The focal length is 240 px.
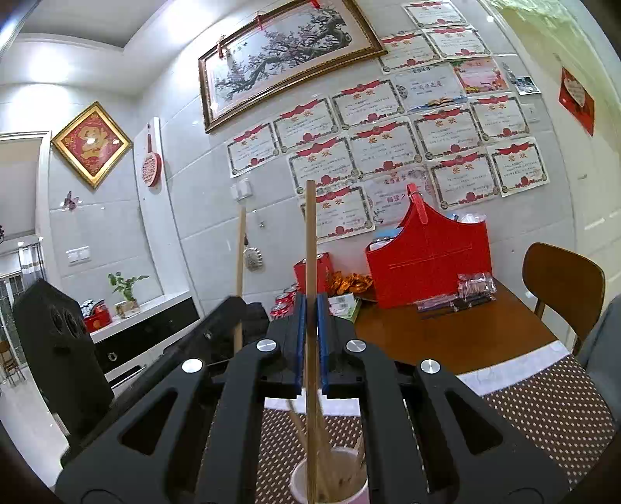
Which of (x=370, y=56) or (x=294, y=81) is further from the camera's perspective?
(x=294, y=81)

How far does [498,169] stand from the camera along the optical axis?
2.277ft

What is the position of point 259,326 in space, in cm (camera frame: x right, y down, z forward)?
(-19.4, 32.2, 83.3)

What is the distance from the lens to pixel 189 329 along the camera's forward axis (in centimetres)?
119.7

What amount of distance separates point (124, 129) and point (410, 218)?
6.394 ft

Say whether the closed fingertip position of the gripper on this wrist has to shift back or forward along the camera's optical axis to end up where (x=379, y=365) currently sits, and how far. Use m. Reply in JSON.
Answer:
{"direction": "back", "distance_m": 0.062}

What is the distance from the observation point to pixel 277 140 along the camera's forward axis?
3.245 ft

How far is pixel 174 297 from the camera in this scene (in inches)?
46.52

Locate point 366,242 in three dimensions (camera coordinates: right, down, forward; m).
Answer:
(0.219, 0.012, 0.930)

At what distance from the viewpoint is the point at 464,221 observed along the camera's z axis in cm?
62.2

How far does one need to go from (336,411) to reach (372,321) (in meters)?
0.373

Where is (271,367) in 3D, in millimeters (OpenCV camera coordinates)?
(-13, 42, 70)

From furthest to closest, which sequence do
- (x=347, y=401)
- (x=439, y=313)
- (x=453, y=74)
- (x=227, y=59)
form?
(x=227, y=59) > (x=453, y=74) > (x=439, y=313) > (x=347, y=401)

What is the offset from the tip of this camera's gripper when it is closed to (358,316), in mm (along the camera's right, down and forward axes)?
(155, 221, 627)

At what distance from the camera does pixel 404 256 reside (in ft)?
2.279

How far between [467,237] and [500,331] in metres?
0.319

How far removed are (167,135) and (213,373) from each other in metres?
1.614

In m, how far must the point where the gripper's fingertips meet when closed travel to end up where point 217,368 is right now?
0.068

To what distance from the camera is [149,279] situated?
1319 mm

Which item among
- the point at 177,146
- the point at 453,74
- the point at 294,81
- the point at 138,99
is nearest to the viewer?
the point at 453,74

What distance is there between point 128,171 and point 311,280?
1.822 meters

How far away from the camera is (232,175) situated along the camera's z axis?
1095 millimetres

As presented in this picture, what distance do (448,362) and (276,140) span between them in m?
1.017

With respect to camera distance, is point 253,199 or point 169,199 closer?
point 253,199

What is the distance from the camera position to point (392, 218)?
2.893 feet

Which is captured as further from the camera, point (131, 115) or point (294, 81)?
point (131, 115)

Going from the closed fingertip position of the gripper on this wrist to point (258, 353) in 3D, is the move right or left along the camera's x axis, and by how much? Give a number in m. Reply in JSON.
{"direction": "left", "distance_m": 0.019}
